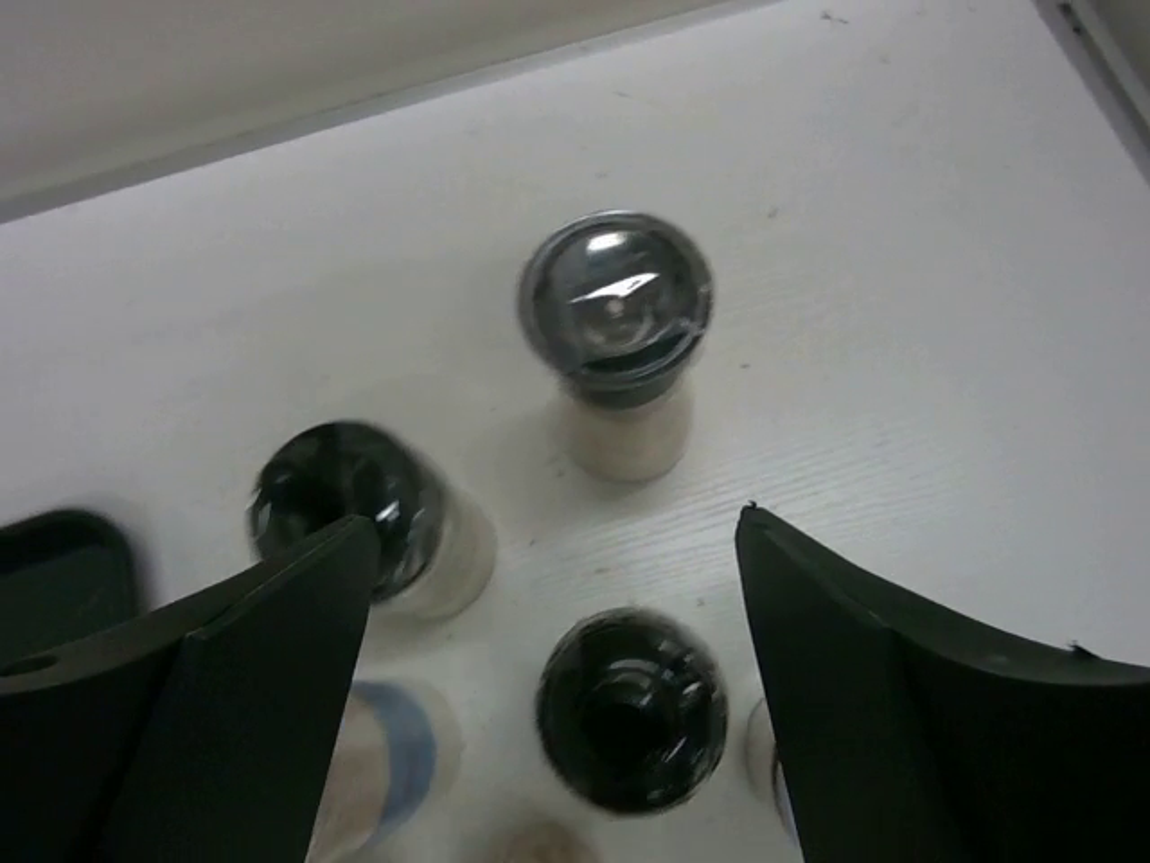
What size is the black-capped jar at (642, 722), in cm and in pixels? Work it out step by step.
True size ≈ 5.8 cm
Edge pixels: (561, 640), (703, 783)
Size in the image = sqrt((703 - 561)^2 + (783 - 640)^2) = 202 px
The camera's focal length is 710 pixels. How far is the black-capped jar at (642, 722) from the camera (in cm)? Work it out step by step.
Depth = focal length * true size / size in the image = 710 * 5.8 / 202 = 20.4 cm
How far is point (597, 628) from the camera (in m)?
0.217
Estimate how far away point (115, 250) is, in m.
0.408
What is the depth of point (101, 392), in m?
0.380
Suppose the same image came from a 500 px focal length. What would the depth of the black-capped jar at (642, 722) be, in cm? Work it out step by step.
Depth = focal length * true size / size in the image = 500 * 5.8 / 202 = 14.4 cm
